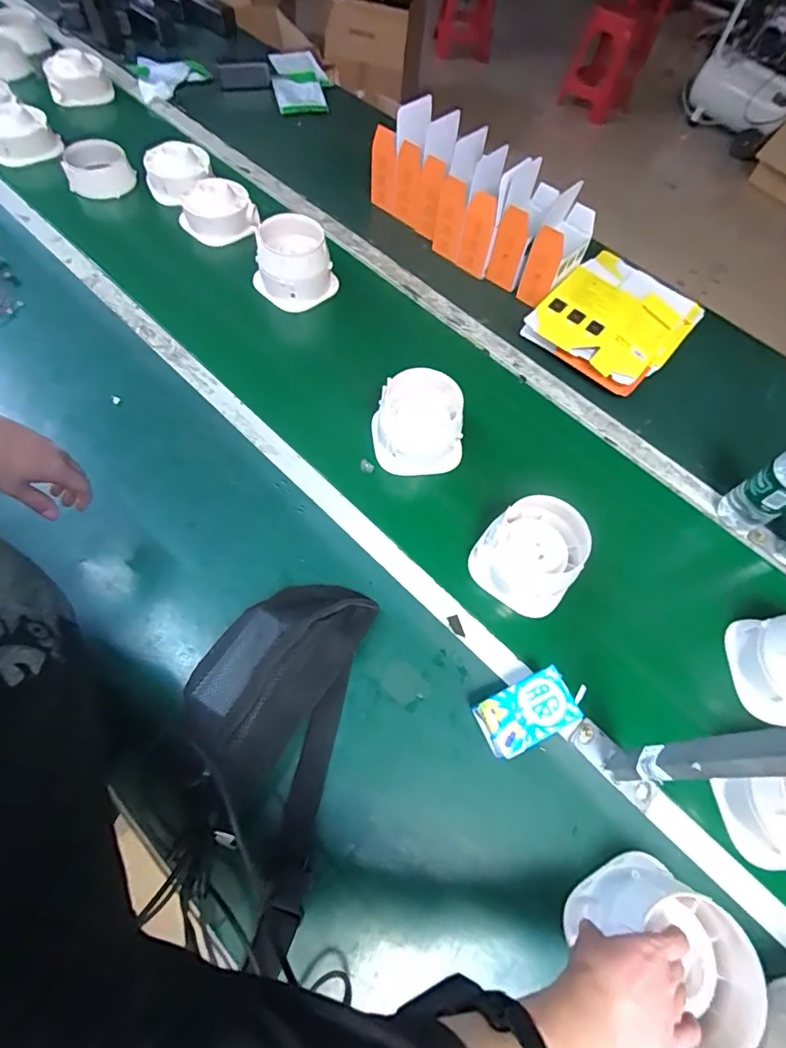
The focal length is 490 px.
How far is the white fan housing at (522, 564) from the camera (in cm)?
66.3
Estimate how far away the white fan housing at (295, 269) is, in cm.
88.9
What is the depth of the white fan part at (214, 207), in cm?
94.7
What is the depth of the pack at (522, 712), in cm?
58.1
